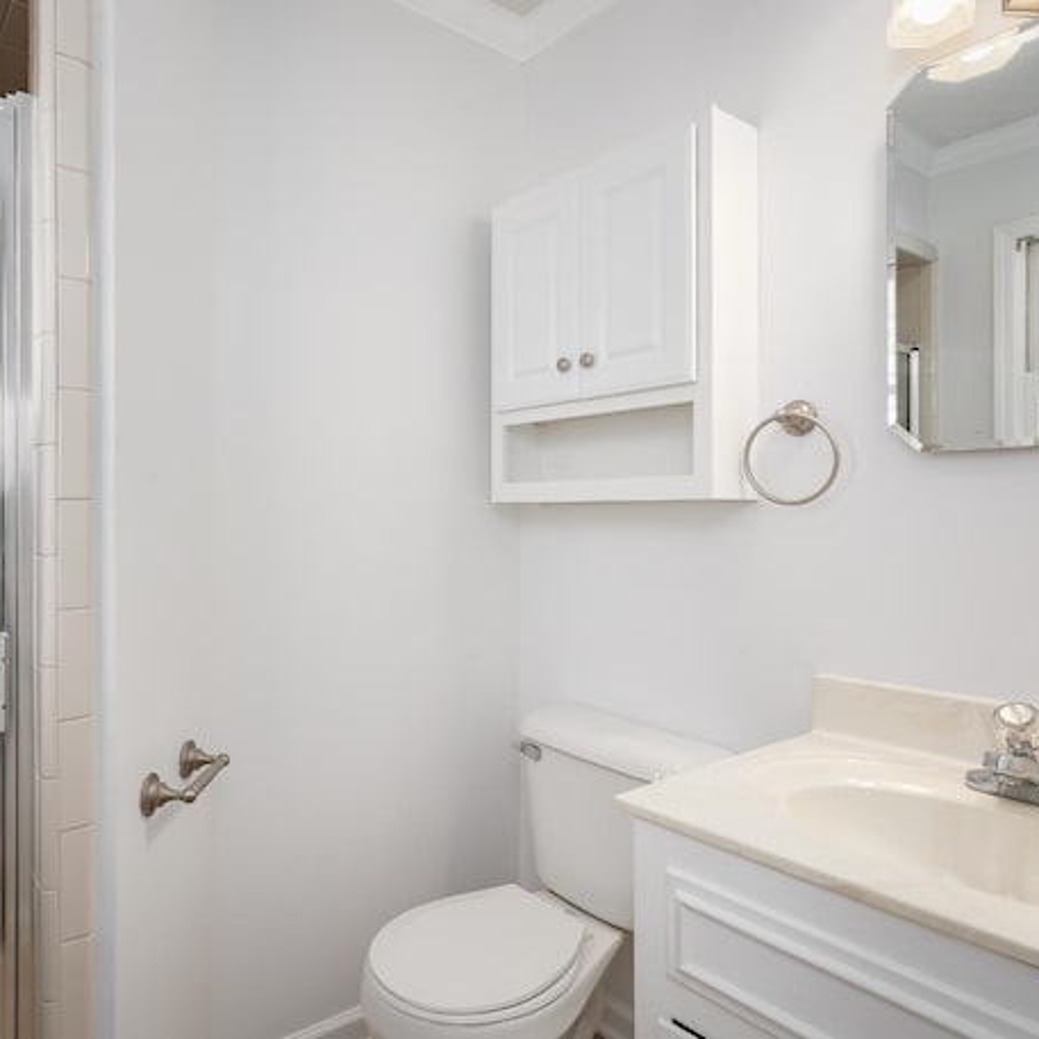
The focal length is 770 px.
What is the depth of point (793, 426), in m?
1.40
